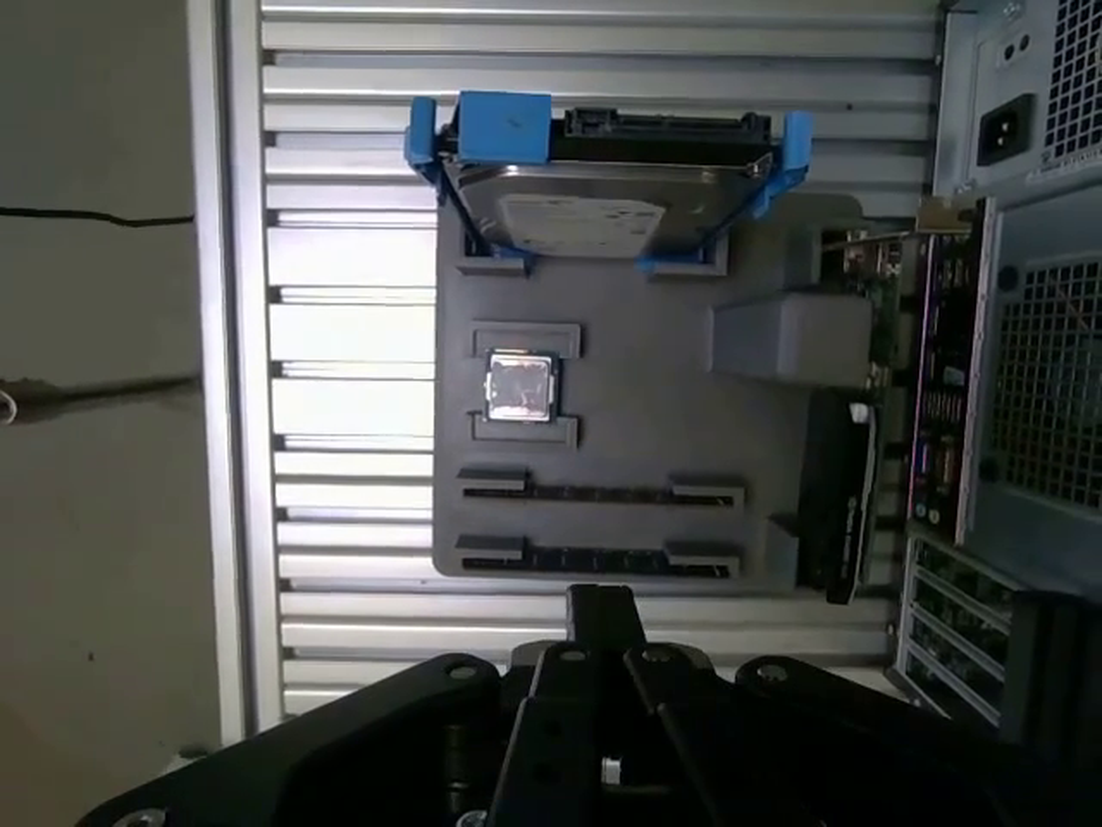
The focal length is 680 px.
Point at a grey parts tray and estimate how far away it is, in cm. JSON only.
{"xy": [655, 433], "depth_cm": 35.5}
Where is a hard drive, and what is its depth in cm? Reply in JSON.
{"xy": [596, 198], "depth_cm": 22.8}
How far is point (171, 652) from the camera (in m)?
1.201
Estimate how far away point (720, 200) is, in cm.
22.6
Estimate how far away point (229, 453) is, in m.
0.363
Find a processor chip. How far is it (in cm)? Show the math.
Pixel: (519, 386)
Edges: (484, 385), (555, 385)
Apparent span = 555 − 484 = 71 px
Actual span ≈ 3.5 cm
Distance = focal length × actual span ÷ apparent span = 680 × 3.5 ÷ 71 = 33.5 cm
